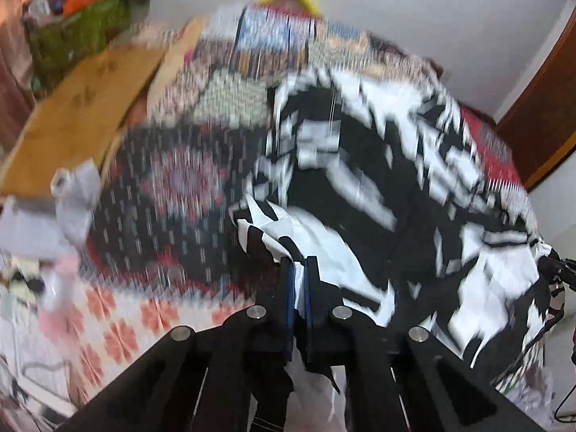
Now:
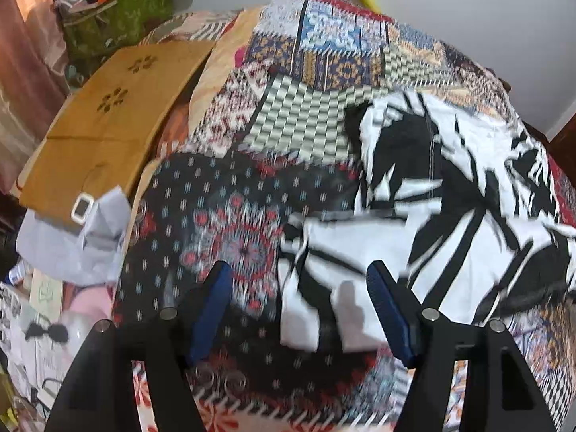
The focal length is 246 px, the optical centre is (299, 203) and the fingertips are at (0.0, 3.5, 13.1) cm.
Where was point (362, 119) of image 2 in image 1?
[276, 89]
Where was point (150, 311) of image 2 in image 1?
[115, 230]
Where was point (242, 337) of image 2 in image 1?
[182, 242]
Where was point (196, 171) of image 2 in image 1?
[153, 136]
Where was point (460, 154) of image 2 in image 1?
[359, 110]
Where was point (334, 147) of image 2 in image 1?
[258, 112]
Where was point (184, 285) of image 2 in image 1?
[141, 207]
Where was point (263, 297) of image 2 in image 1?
[199, 211]
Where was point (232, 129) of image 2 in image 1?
[180, 108]
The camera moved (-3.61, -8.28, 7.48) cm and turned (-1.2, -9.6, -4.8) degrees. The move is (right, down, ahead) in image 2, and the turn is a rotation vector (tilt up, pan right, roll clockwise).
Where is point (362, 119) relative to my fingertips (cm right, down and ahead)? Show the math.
Same point in image 1: (276, 89)
Lens distortion: too large to triangulate
Depth by eye ≈ 27.5 cm
Right of the camera ≈ 7.5 cm
Down from the camera ≈ -10.0 cm
From the fingertips = (right, down, depth) − fingertips = (7.5, -10.0, 27.5) − (0.0, 3.5, 13.1) = (7.5, -13.5, 14.4) cm
Is that point where the fingertips would close? no
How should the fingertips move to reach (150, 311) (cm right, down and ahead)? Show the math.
Same point in image 1: (115, 230)
Lens distortion: too large to triangulate
Depth by eye ≈ 16.7 cm
Right of the camera ≈ -12.7 cm
Down from the camera ≈ 9.2 cm
From the fingertips = (right, down, depth) − fingertips = (-12.7, 9.2, 16.7) − (0.0, 3.5, 13.1) = (-12.7, 5.7, 3.6) cm
Is that point where the fingertips would close? no
